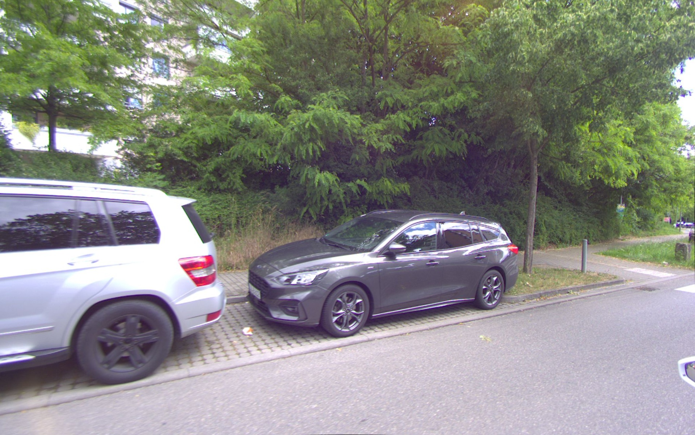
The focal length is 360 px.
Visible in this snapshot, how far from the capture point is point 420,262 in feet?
16.2

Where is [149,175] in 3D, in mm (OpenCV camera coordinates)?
(-4395, -924, 7795)

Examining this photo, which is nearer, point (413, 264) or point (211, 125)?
point (413, 264)

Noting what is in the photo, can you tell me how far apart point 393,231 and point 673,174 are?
1702 cm

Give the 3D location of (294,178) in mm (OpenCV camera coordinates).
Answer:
(-1450, -1018, 9197)

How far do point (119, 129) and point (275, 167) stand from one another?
4.05 m

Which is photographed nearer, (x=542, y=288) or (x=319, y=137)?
(x=542, y=288)

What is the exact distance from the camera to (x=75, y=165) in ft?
25.6

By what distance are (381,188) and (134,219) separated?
23.0 ft

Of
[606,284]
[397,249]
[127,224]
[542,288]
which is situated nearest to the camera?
[127,224]

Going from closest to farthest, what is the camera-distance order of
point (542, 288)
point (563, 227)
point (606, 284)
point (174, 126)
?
point (542, 288), point (606, 284), point (174, 126), point (563, 227)

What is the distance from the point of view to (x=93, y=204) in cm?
306

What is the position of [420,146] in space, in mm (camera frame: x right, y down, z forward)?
(1923, -1931, 9767)

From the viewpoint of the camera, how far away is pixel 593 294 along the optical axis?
6801mm

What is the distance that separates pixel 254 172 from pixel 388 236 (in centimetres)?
688

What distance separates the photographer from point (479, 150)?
16.0m

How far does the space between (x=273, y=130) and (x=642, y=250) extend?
13412mm

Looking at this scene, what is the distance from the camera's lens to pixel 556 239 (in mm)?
15532

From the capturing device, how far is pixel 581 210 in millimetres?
17320

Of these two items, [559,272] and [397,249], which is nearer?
[397,249]

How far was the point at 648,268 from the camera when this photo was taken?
9.94 m

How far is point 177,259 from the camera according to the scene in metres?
3.30

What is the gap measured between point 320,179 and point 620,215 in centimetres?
2103
